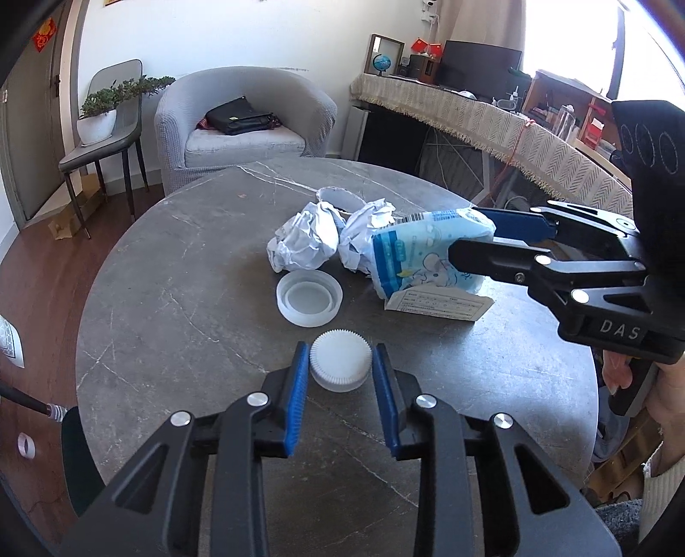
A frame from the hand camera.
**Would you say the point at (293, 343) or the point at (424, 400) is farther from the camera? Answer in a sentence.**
It's the point at (293, 343).

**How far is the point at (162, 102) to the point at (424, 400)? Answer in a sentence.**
I get 109 cm.

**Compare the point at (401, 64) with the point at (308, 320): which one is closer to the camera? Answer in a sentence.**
The point at (308, 320) is closer.

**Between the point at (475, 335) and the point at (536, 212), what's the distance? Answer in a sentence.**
They're about 10 cm apart.

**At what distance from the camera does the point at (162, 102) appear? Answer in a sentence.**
The camera is 60 cm from the point at (162, 102).

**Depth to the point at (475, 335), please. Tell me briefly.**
Depth: 17 cm.

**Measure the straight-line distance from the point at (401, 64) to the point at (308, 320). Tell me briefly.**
Roughly 181 cm.

